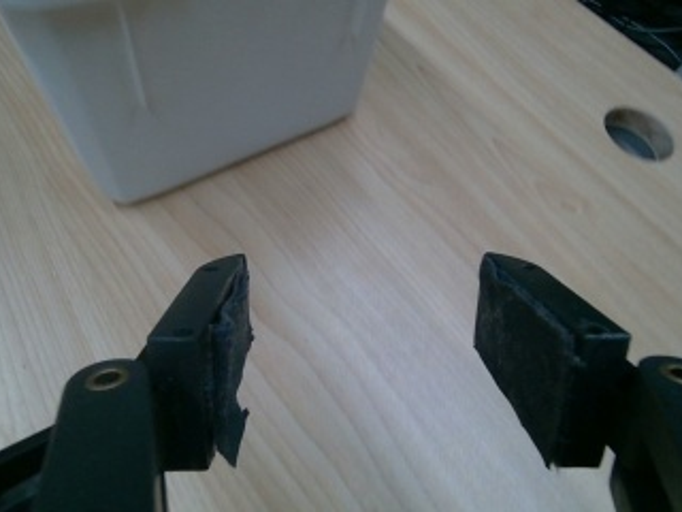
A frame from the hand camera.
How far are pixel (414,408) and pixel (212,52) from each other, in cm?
17.6
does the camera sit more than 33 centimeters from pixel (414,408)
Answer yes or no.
No.
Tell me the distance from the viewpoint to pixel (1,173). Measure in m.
0.227
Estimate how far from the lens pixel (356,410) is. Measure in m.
0.202
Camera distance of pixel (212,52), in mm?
189
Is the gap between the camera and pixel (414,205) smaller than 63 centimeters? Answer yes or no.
Yes.
